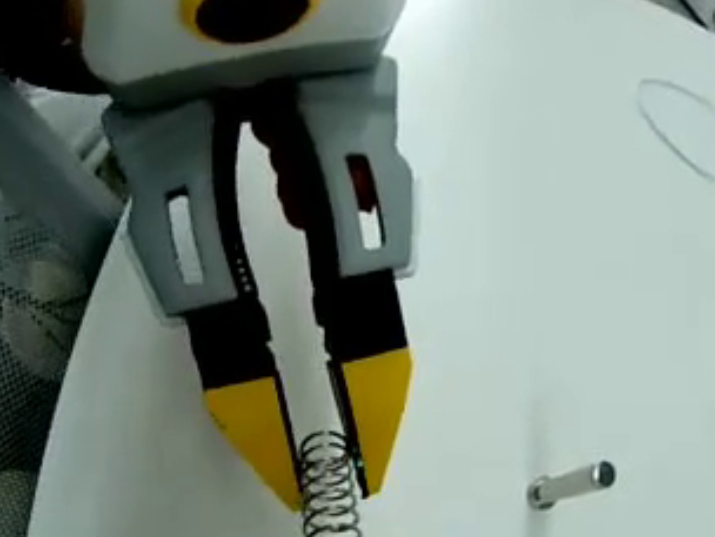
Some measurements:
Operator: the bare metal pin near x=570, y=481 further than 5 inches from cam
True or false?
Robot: True.
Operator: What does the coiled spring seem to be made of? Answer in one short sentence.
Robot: It seems to be made of metal wire.
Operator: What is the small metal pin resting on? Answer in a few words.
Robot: On the white table
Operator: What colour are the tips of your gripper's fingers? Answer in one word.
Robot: Yellow
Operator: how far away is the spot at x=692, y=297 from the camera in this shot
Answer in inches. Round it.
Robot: 12 inches.
